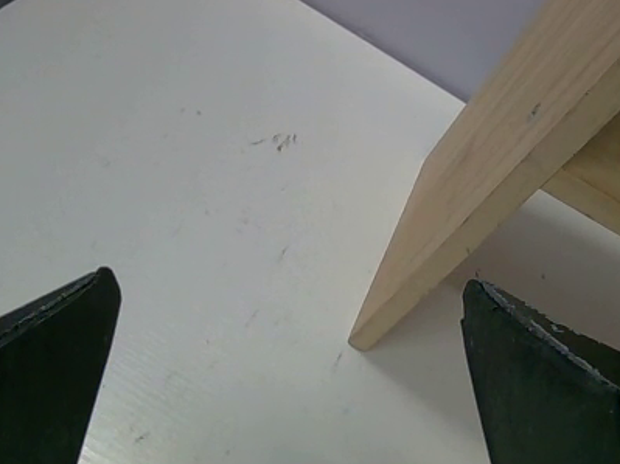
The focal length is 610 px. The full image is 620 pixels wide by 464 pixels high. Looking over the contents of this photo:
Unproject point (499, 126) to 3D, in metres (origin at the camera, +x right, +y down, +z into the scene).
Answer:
(0.103, -0.058, 0.329)

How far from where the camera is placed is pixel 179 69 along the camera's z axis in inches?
19.65

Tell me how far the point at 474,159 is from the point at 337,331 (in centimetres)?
15.3

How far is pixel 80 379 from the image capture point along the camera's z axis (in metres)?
0.127

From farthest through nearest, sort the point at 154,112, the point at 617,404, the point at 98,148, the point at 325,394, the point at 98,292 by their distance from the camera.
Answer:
the point at 154,112 → the point at 98,148 → the point at 325,394 → the point at 98,292 → the point at 617,404

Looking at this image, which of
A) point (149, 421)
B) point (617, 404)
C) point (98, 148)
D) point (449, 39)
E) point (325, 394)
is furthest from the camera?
point (449, 39)

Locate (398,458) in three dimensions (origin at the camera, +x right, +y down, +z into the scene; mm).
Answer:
(56, 144, 387)

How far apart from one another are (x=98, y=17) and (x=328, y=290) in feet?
0.977

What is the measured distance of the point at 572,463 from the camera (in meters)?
0.088

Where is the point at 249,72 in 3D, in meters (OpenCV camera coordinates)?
(-0.052, -0.139, 0.524)

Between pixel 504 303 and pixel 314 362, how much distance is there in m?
0.291

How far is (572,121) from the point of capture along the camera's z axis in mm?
229

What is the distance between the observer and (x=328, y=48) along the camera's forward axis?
57.3 cm

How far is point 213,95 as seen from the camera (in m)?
0.497

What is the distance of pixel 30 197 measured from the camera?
1.310ft

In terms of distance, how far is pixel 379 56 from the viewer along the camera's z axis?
59.0 centimetres

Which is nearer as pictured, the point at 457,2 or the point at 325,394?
the point at 325,394

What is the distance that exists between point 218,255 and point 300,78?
7.88 inches

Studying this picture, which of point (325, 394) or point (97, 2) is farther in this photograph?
point (97, 2)

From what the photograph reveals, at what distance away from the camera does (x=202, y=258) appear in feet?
1.366

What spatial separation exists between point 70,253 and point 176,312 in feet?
0.254

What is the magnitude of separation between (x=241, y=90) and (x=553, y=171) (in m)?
0.319

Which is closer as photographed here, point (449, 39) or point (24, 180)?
point (24, 180)
